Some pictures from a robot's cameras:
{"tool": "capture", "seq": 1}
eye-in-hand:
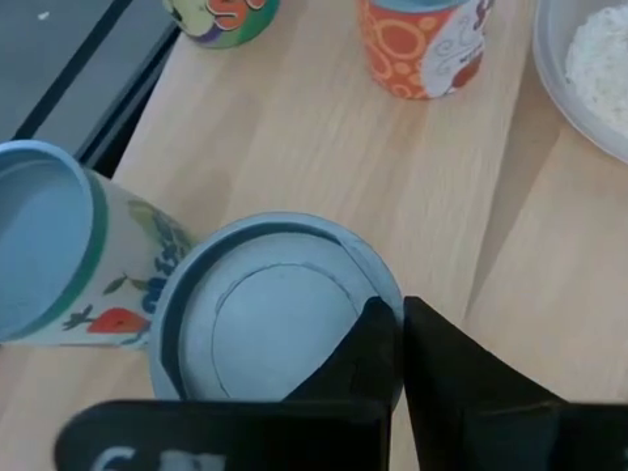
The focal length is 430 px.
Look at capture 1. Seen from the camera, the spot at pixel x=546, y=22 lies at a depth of 203 millimeters.
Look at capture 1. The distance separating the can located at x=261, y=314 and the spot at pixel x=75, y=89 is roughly 1789 millimeters.
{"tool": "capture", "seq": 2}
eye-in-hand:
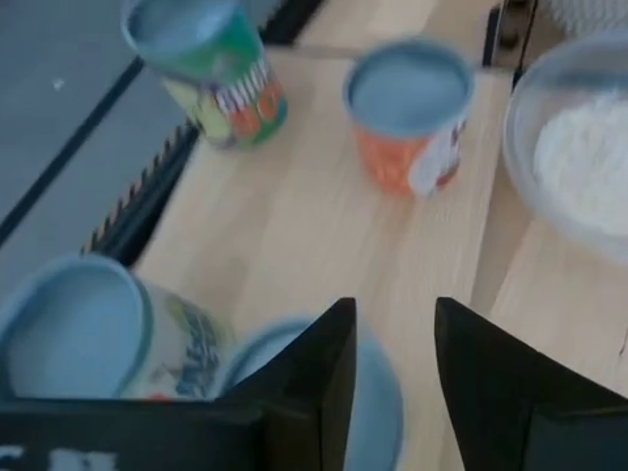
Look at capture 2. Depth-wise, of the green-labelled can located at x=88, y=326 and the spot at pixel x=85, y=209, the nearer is the green-labelled can located at x=88, y=326.
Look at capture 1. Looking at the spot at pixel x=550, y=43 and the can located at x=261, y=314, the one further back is the spot at pixel x=550, y=43.
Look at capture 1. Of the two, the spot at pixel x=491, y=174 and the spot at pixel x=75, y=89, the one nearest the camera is the spot at pixel x=491, y=174.
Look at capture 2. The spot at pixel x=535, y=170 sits 263 millimeters from the camera.
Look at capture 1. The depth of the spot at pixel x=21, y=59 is 1714 millimeters.
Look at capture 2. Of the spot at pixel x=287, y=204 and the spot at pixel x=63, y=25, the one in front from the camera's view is the spot at pixel x=287, y=204.
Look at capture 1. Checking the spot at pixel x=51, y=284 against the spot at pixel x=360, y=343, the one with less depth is the spot at pixel x=360, y=343.
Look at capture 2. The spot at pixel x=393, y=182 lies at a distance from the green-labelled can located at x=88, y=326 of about 160 millimeters.
